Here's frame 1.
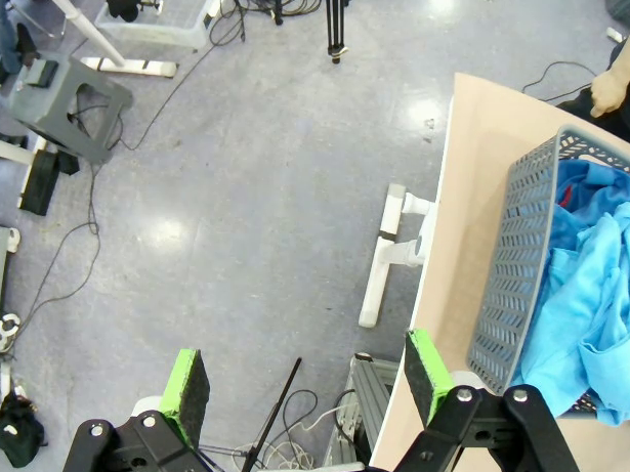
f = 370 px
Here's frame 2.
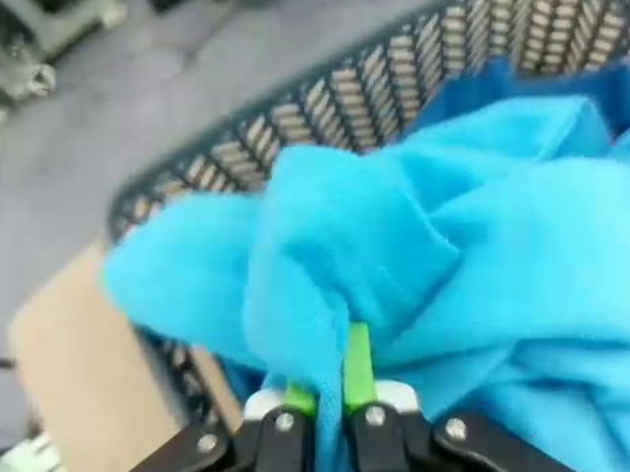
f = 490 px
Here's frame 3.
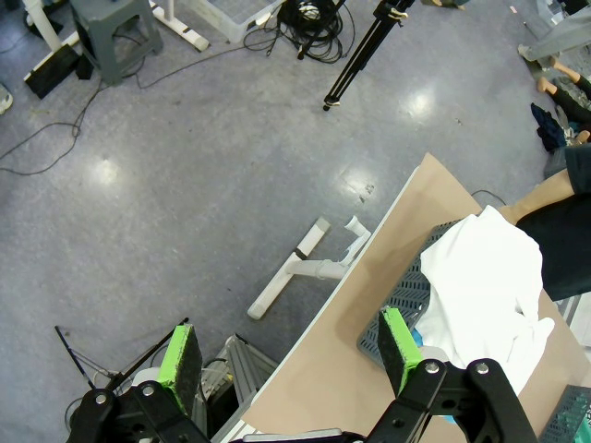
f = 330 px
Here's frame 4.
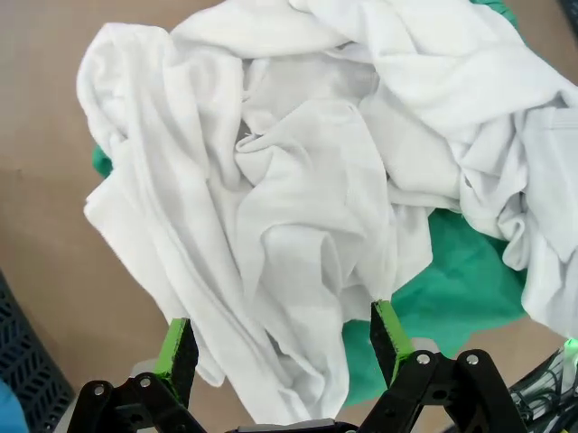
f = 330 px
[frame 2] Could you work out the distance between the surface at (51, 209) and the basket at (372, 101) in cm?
Approx. 160 cm.
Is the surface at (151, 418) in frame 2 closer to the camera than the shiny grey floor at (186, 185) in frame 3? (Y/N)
Y.
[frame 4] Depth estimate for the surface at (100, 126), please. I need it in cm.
Approx. 17 cm.
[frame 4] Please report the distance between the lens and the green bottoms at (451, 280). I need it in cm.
Approx. 18 cm.
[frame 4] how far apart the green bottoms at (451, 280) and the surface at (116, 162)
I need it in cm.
Approx. 21 cm.
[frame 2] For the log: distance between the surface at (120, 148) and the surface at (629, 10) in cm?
Approx. 157 cm.
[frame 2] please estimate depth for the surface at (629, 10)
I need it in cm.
Approx. 20 cm.
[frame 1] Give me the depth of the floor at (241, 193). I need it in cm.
Approx. 132 cm.
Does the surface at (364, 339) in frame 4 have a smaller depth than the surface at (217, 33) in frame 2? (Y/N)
Y.
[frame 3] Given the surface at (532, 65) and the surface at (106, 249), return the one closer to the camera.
The surface at (106, 249).
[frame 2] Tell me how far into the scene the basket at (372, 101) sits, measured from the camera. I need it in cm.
Approx. 28 cm.
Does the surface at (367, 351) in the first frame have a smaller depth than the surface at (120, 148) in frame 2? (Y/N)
Y.
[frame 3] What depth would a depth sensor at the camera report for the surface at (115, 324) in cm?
Approx. 121 cm.
